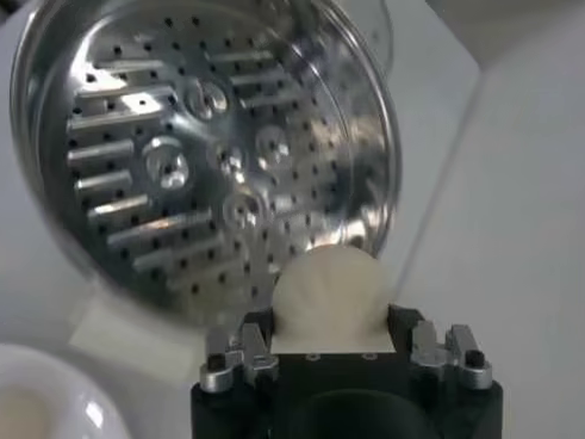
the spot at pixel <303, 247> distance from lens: 39.1 cm
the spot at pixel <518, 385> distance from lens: 41.8 cm
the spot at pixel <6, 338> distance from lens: 39.3 cm
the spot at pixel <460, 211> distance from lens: 62.8 cm
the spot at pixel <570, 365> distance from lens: 38.9 cm
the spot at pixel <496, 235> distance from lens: 55.0 cm
